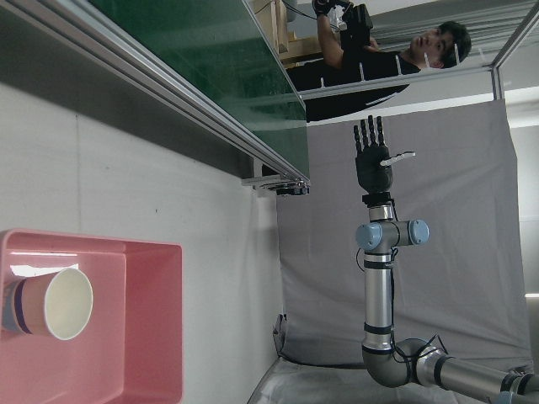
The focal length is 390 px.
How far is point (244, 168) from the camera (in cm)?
131.7
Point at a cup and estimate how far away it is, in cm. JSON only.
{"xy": [53, 303], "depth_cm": 44.0}
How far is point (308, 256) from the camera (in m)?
1.685
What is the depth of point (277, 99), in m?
0.988
